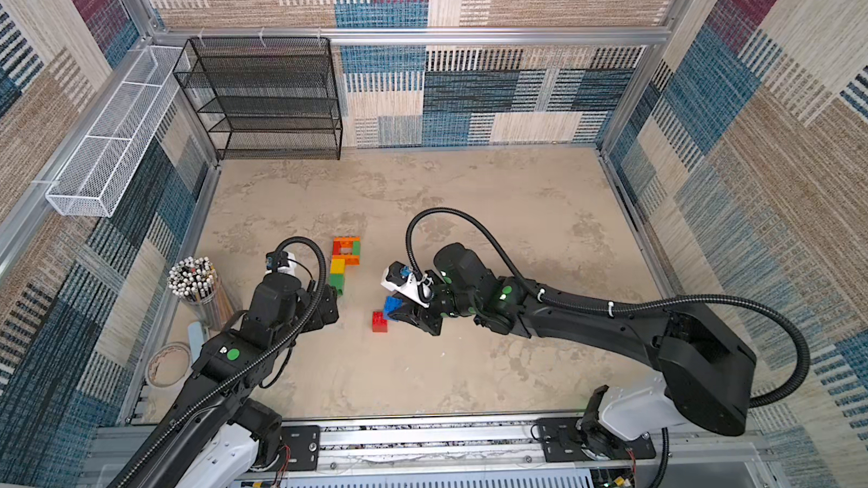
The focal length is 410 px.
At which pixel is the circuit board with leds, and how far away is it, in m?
(610, 483), 0.723 m
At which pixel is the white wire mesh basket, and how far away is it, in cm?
(93, 181), 71.6 cm
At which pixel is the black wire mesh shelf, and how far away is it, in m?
(257, 98), 1.120 m
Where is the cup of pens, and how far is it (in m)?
(195, 280), 0.767 m
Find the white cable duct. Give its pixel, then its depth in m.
(579, 486), 0.712 m
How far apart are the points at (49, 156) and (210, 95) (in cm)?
46.5
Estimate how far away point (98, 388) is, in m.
0.784
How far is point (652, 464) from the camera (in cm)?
73.6
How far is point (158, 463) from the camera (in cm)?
44.7
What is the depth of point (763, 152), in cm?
73.4
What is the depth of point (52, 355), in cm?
68.3
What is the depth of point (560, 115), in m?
1.204
